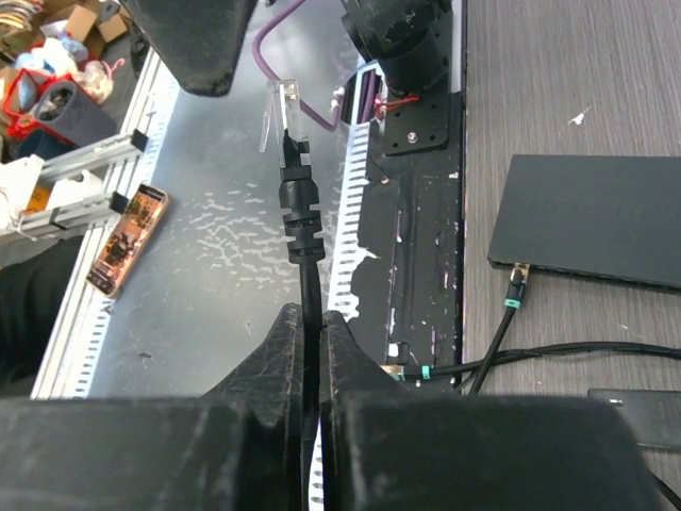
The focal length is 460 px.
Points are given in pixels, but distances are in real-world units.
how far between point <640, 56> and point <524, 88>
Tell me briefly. Measured point to point, point <640, 56> and point <524, 88> are 9.5cm apart.
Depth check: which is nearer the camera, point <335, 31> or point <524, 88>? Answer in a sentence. In the comparison between point <335, 31> and point <524, 88>, the closer to the camera is point <524, 88>.
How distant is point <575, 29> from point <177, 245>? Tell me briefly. Point <575, 29> lies at a distance from point <177, 245> of about 51.0cm.
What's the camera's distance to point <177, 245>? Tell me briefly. Point <177, 245> lies at roughly 59.9cm from the camera.
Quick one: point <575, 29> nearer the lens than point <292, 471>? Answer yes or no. No
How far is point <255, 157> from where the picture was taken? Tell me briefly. Point <255, 157> sits 59.6cm from the camera.
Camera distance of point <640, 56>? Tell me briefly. In camera coordinates, point <640, 56> has a depth of 41.2cm.
